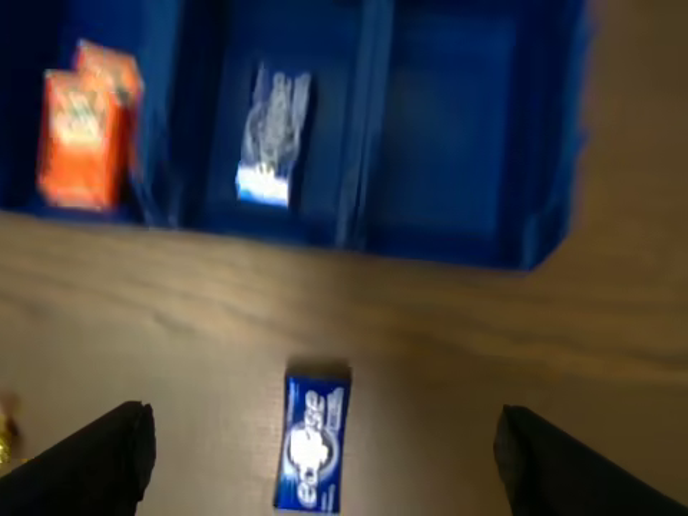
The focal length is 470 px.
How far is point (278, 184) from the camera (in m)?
0.255
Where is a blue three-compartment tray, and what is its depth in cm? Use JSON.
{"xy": [439, 152], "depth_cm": 29.4}
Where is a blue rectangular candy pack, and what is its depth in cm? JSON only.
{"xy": [308, 488], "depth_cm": 25.7}
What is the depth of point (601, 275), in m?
0.294
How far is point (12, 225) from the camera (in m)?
0.286
